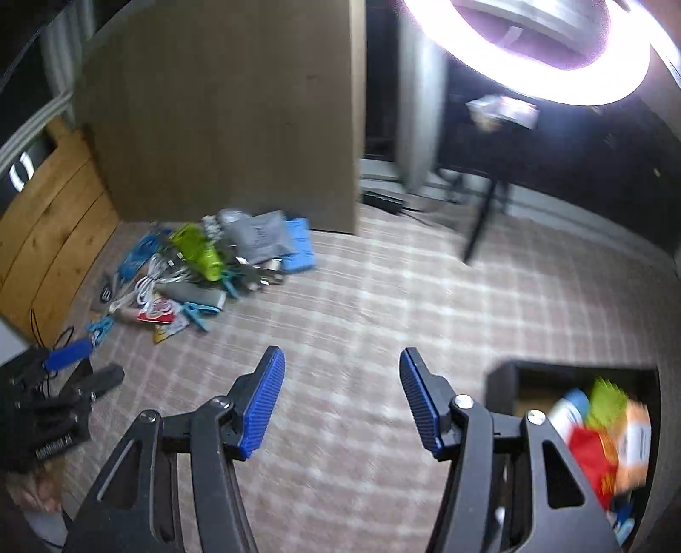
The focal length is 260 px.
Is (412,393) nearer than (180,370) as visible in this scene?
Yes

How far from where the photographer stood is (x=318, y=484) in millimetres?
185

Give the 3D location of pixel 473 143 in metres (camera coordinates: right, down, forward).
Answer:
(0.199, -0.210, 0.319)

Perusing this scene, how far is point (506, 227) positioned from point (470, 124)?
16.5 cm

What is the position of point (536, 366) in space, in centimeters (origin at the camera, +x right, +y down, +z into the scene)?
(18.1, 7.7, 18.4)

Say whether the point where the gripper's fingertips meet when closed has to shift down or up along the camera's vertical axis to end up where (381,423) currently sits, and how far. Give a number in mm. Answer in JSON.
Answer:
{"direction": "down", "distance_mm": 92}

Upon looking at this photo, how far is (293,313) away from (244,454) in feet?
0.737

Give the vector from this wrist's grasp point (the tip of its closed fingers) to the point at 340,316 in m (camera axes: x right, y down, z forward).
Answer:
(-0.002, -0.001, 0.150)

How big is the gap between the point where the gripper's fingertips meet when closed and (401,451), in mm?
145

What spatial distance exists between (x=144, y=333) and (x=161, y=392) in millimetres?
94

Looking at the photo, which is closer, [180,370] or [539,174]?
[180,370]

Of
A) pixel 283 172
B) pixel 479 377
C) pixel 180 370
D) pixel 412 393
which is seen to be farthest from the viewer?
pixel 283 172

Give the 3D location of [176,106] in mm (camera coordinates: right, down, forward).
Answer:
(-227, -244, 246)

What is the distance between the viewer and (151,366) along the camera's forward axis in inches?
10.00

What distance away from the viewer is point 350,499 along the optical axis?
0.575 ft

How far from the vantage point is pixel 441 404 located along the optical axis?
0.076m

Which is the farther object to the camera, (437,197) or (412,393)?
(437,197)

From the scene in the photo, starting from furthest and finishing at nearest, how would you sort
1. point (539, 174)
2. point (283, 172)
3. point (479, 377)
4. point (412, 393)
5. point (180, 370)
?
1. point (539, 174)
2. point (283, 172)
3. point (180, 370)
4. point (479, 377)
5. point (412, 393)

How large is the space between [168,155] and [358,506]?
1.653 feet

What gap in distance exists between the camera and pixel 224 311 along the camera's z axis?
29.2 cm

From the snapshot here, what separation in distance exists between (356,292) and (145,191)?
1.382 feet

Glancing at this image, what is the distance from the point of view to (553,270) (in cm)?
29.0

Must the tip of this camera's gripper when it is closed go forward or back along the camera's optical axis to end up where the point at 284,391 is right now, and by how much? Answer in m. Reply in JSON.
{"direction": "forward", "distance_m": 0.108}

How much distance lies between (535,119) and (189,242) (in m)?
0.471

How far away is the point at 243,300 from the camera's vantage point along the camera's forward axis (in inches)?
11.74

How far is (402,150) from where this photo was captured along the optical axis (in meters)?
0.347

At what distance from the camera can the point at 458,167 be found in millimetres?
373
